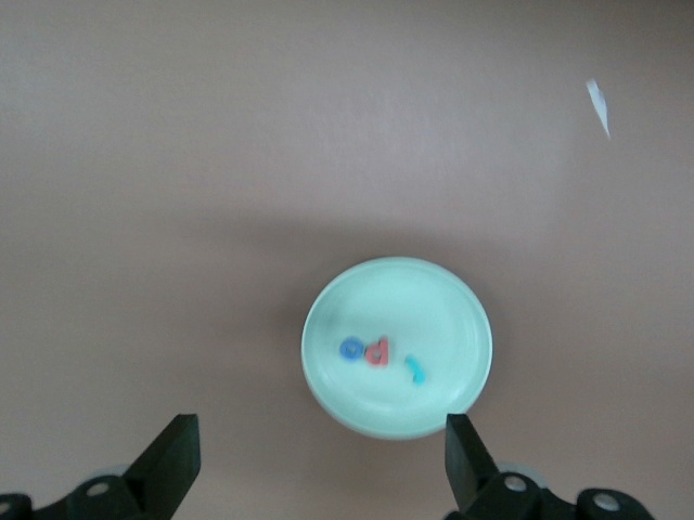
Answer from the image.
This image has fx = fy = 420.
need width of the green plate
Roughly is fine. Write numbers in words.
Answer:
twenty centimetres
